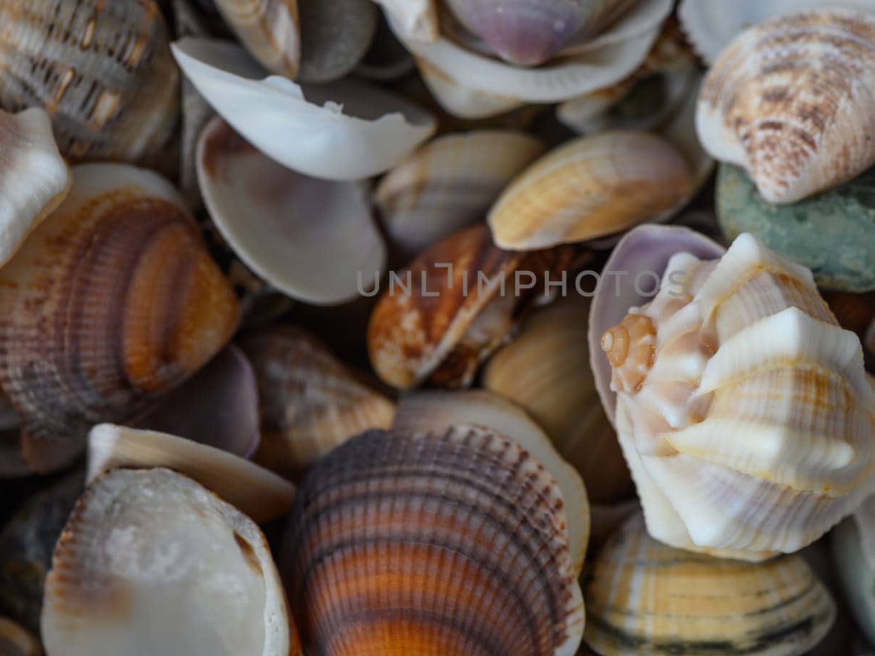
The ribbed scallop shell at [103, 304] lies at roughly 165 mm from the camera.
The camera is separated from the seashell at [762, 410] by 136 mm.
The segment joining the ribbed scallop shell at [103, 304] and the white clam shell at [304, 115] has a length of 34 mm.
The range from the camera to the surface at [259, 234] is 180 mm.
